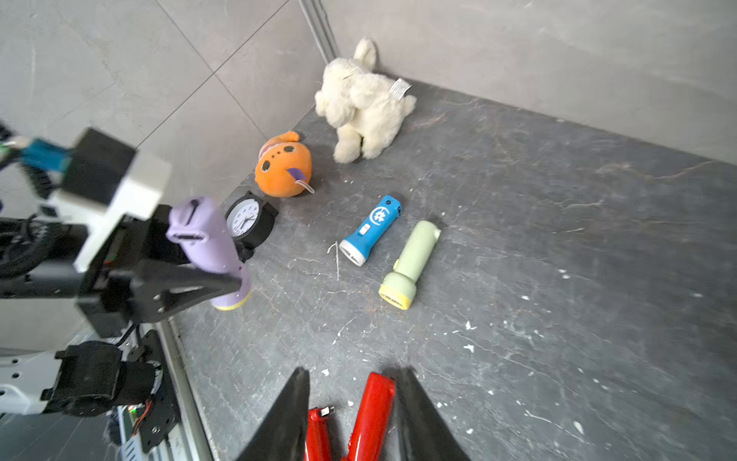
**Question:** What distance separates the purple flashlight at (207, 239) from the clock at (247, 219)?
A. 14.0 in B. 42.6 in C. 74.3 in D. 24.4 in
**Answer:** A. 14.0 in

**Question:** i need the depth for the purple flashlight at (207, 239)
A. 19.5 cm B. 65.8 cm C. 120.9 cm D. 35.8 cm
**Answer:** A. 19.5 cm

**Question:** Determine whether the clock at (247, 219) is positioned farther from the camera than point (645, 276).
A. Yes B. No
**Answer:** A. Yes

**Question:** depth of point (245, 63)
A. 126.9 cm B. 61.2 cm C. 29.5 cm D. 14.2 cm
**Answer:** B. 61.2 cm

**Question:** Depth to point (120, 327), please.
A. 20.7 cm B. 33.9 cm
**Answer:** A. 20.7 cm

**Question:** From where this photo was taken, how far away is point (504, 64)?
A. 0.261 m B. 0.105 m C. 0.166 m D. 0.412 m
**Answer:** D. 0.412 m

